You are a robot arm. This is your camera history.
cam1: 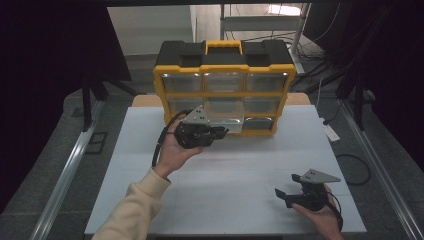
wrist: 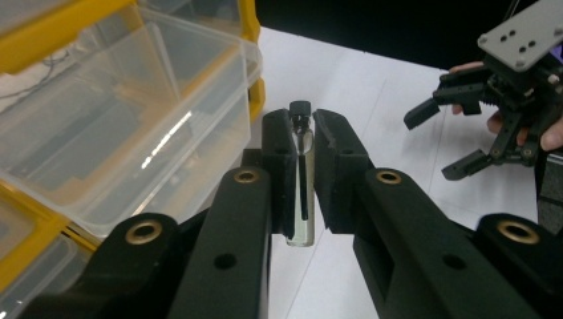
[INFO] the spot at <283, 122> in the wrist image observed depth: 10.1 centimetres
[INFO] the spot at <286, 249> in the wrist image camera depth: 29.0 centimetres
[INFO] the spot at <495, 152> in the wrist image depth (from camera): 27.1 centimetres
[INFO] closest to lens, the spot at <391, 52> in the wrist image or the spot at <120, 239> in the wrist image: the spot at <120, 239> in the wrist image
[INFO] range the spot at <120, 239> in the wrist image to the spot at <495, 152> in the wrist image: 31.8 centimetres
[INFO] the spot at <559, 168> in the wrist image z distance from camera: 93.9 centimetres
